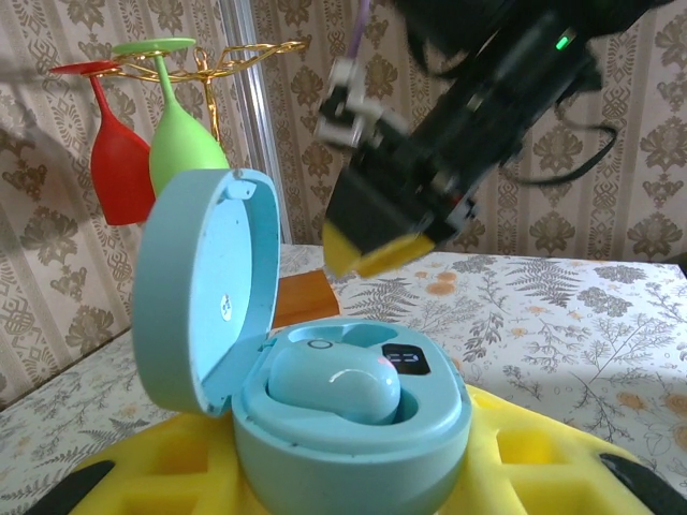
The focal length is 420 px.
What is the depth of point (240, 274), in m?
0.09
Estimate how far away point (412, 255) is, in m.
0.32
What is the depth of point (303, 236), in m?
0.91
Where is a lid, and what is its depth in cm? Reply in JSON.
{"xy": [206, 281], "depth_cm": 7.3}
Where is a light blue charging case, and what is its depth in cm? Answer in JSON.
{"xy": [206, 351], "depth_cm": 7.2}
